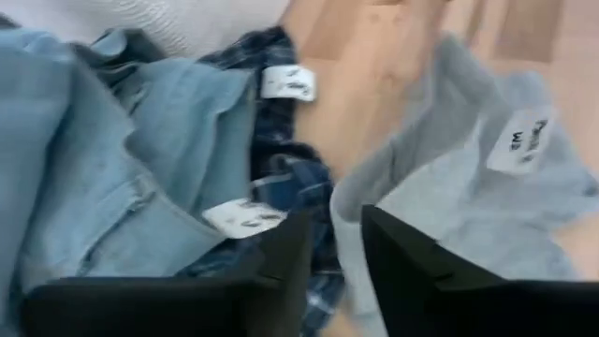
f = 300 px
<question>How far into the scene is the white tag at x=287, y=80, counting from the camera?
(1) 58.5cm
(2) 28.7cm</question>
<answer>(2) 28.7cm</answer>
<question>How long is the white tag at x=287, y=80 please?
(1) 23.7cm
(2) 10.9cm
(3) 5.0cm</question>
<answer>(3) 5.0cm</answer>
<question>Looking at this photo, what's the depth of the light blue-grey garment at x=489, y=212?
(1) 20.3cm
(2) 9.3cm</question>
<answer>(1) 20.3cm</answer>
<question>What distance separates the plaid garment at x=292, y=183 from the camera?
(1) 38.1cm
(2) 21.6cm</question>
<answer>(2) 21.6cm</answer>
